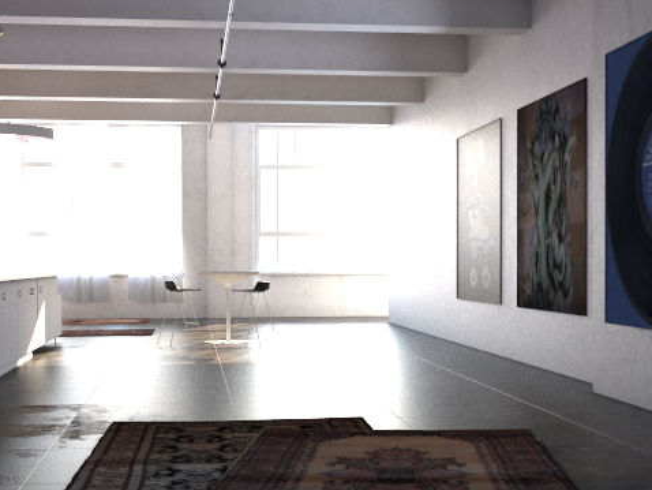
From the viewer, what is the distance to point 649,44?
28.2 feet

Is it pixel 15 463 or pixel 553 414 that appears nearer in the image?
pixel 15 463

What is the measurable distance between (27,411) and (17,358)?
3.55 meters

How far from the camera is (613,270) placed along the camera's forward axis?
30.6ft

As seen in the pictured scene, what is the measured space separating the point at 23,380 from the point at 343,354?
4.17m

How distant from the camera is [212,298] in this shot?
23.3 meters

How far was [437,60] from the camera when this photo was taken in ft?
50.3

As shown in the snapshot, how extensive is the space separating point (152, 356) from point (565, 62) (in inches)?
223

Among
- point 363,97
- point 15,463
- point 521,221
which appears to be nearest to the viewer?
point 15,463

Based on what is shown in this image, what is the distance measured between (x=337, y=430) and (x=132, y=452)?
1417 millimetres

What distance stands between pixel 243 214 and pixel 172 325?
3683 mm

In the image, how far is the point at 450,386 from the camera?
33.6 ft

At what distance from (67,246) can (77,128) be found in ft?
7.38

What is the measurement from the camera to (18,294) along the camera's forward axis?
12.2 meters

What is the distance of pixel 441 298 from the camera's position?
16.9 meters

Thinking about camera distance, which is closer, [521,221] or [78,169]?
[521,221]

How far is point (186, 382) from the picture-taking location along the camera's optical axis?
10696 mm

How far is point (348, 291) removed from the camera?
23.9 metres

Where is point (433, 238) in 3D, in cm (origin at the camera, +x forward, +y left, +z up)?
(1751, -156, 10)

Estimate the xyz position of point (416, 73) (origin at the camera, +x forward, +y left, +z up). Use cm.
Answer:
(1539, -115, 218)

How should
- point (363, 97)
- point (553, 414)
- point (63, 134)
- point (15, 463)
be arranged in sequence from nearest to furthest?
point (15, 463)
point (553, 414)
point (363, 97)
point (63, 134)

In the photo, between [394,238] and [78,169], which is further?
[78,169]

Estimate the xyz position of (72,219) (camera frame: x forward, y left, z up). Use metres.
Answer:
(23.11, 4.81, 0.49)
